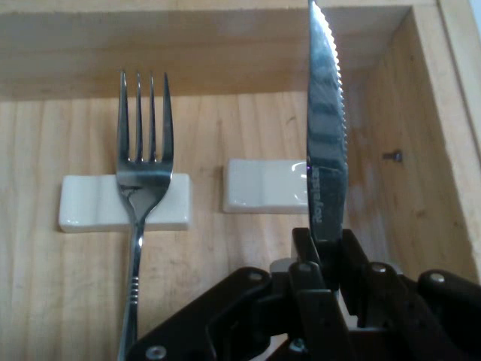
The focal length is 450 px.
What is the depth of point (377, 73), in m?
0.29
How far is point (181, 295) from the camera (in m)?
0.27
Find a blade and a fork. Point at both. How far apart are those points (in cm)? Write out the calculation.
Blade: pixel (326, 127), depth ≈ 16.7 cm
Fork: pixel (143, 180), depth ≈ 26.7 cm
Offset in the image plane ≈ 9.1 cm
Depth offset = 26.7 - 16.7 = 10.0 cm
Distance = √(offset in the image plane² + depth offset²) = √(9.1² + 10.0²) = 13.5 cm
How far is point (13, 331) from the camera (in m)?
0.26
